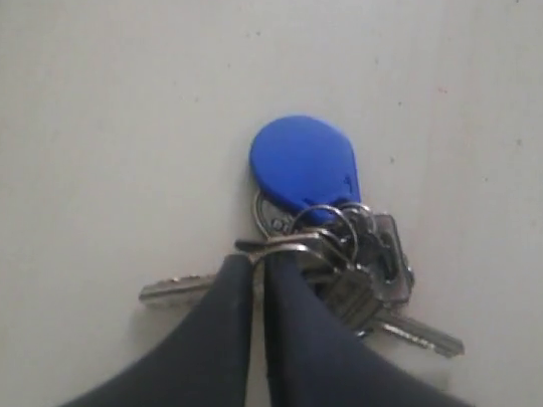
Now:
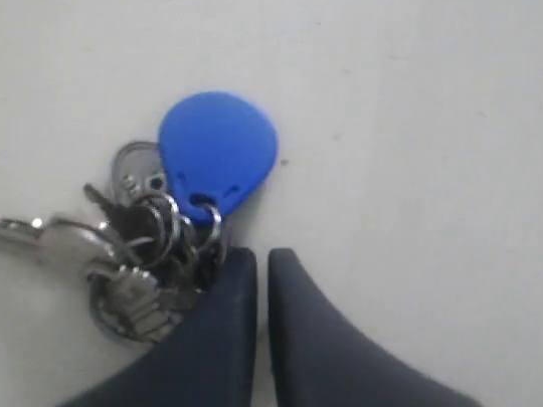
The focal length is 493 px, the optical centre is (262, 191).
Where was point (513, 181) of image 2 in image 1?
out of view
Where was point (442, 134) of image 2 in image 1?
[493, 152]
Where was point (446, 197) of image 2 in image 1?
[501, 208]
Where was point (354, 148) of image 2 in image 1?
[414, 165]
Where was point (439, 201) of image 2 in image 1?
[494, 212]
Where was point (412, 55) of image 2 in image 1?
[461, 83]
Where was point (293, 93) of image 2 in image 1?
[356, 117]
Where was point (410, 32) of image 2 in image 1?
[458, 63]
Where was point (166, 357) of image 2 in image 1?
on the gripper
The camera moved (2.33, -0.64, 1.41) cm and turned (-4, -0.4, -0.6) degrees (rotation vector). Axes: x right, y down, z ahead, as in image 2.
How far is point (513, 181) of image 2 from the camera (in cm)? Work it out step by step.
In image 1: out of view, so can't triangulate
Estimated depth ≈ 14.3 cm
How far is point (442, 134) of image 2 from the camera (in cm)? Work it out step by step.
In image 1: (493, 152)
Lens distortion: small
Corrected for the turn = (493, 152) rotated by (4, 0.4, 0.6) degrees = (500, 119)
Disparity in x = 500 - 442 = 58 px
Pixels from centre = 500 - 262 = 238 px
Depth = (focal length * move right - pixels from centre * move ahead) / disparity = (493 * 2.33 - 238 * 1.41) / 58 = (1148.69 - 335.58) / 58 = 813.11 / 58 = 14.0 cm
